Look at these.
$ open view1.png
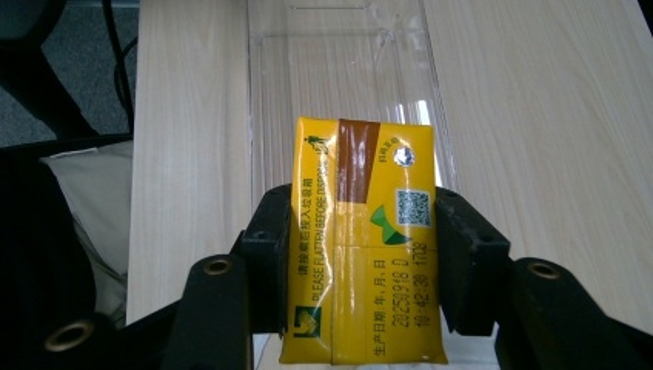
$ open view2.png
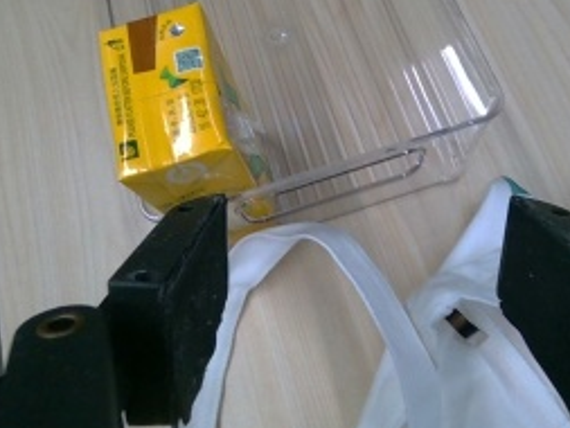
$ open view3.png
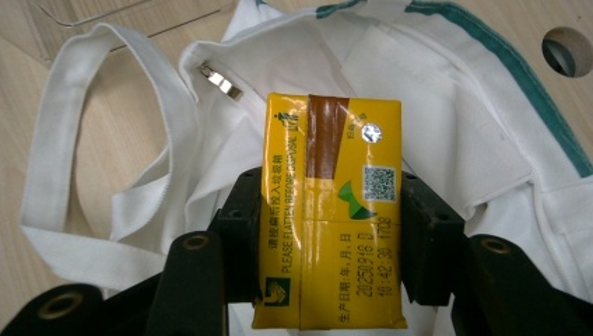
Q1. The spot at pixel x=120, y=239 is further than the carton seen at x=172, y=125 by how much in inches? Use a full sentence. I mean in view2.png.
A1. Relative to the camera, the spot at pixel x=120, y=239 is deeper than the carton seen at x=172, y=125 by 4.5 inches.

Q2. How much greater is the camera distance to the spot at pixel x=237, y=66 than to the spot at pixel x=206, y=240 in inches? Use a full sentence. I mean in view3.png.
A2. Subtracting the depth of the spot at pixel x=206, y=240 from that of the spot at pixel x=237, y=66 gives 5.7 inches.

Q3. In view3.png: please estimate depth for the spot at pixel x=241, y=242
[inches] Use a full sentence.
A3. The z-distance from the camera to the spot at pixel x=241, y=242 is 2.8 inches.

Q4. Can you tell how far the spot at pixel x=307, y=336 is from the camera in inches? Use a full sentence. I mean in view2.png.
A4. The range from the camera to the spot at pixel x=307, y=336 is 10.0 inches.

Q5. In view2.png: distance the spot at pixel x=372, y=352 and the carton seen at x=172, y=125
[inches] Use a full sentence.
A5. The actual distance between the spot at pixel x=372, y=352 and the carton seen at x=172, y=125 is close to 5.9 inches.

